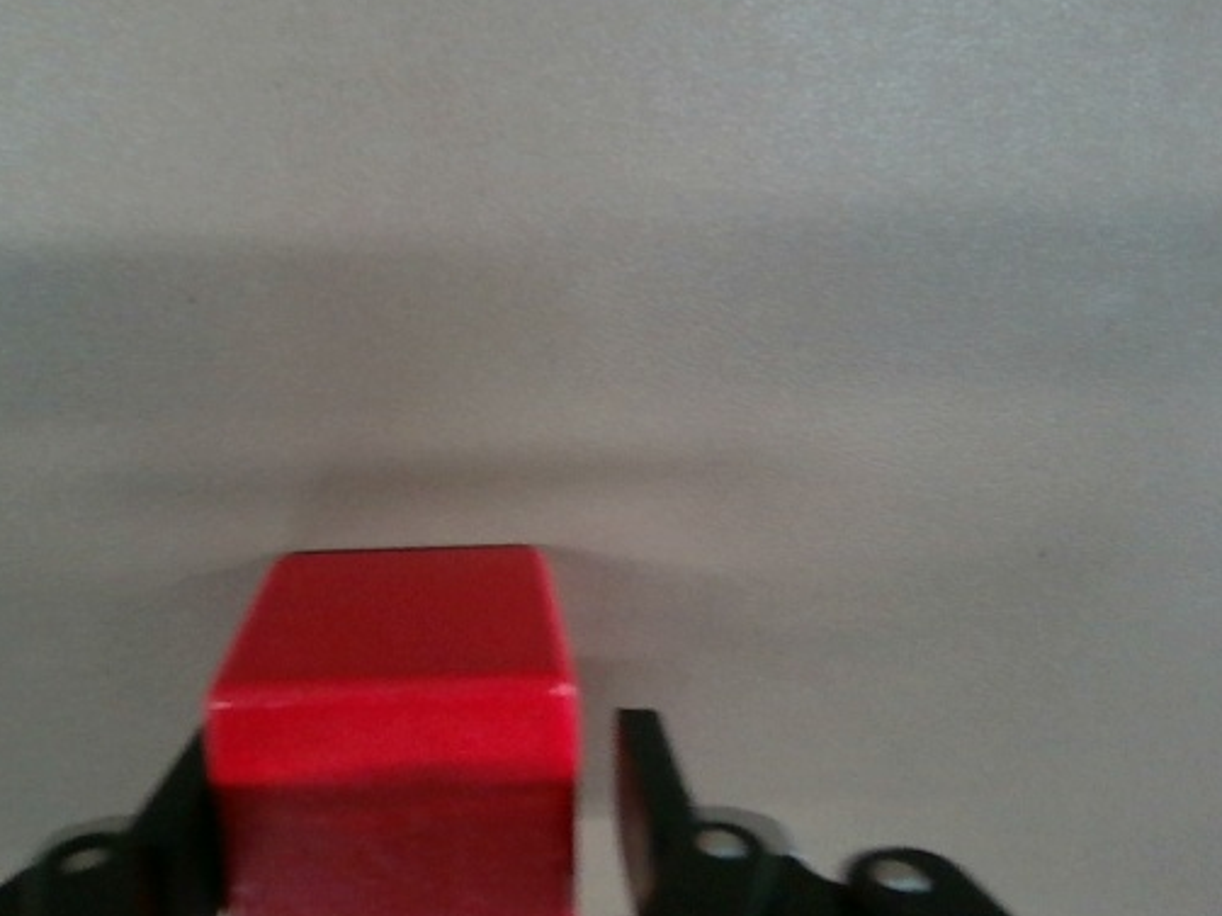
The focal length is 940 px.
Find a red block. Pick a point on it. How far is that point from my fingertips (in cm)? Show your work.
Where the fingertips would meet: at (437, 755), depth ~ 16.4 cm
Red block: at (394, 710), depth ~ 12.1 cm
Ahead = object depth - fingertip depth = 12.1 - 16.4 = -4.3 cm
Right of the fingertips ~ -0.3 cm
Down from the fingertips ~ -2.2 cm
Straight-line distance = sqrt(ahead**2 + right**2 + down**2) = sqrt((-4.3)**2 + (-0.3)**2 + (-2.2)**2) = 4.8 cm
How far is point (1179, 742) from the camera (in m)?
0.180
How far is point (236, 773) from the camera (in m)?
0.122
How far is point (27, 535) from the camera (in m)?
0.162
